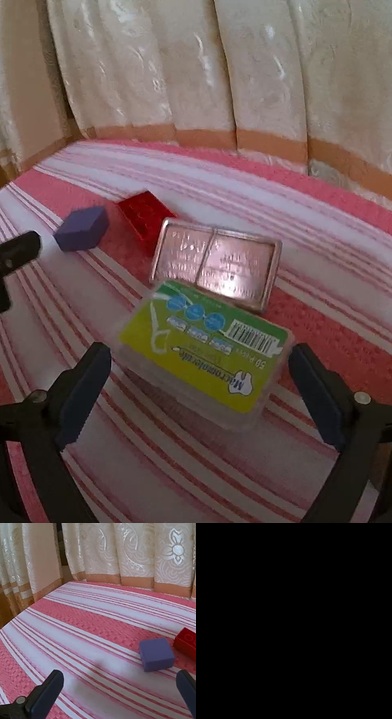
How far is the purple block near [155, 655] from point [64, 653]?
133 mm
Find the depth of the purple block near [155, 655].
148 mm
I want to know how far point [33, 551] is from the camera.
320 mm
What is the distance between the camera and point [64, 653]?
202 mm
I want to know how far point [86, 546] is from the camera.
353 mm
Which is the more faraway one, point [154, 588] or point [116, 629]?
point [154, 588]
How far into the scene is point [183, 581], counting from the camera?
259 mm
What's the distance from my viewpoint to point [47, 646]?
220 mm
